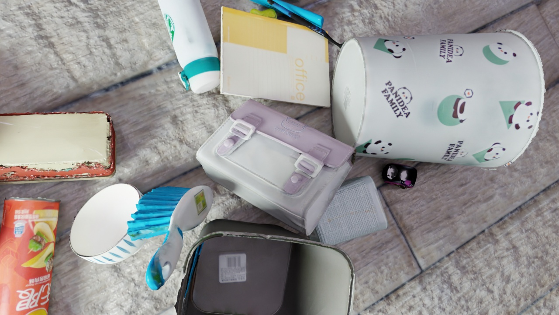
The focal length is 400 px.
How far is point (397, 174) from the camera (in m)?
0.685
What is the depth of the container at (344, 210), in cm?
65.7
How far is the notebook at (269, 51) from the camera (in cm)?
67.8
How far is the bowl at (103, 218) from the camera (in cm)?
57.8
